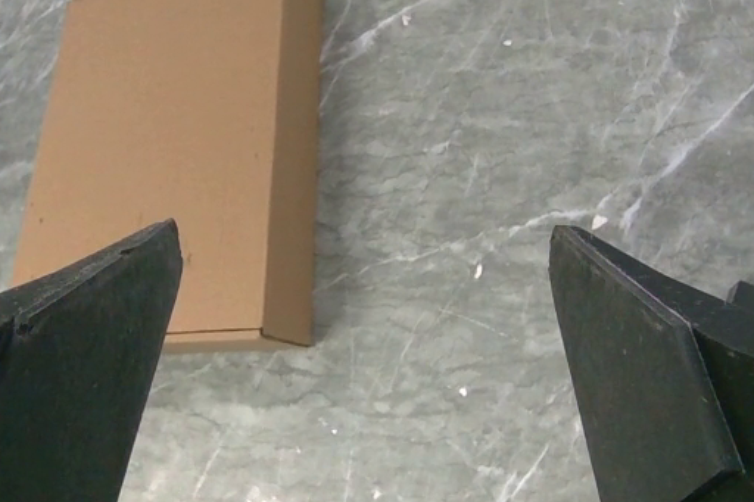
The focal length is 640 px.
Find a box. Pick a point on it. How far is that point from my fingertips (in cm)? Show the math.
Where the fingertips would meet: at (365, 239), depth ≈ 14.9 cm
Box: at (181, 114), depth ≈ 40.7 cm
Ahead = object depth − fingertip depth = 40.7 − 14.9 = 25.8 cm
Right of the fingertips ≈ -12.7 cm
Down from the fingertips ≈ -4.7 cm
Distance = √(ahead² + right² + down²) = √(25.8² + (-12.7)² + (-4.7)²) = 29.1 cm
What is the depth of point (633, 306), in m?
0.098
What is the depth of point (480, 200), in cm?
39.3
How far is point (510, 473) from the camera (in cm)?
33.5
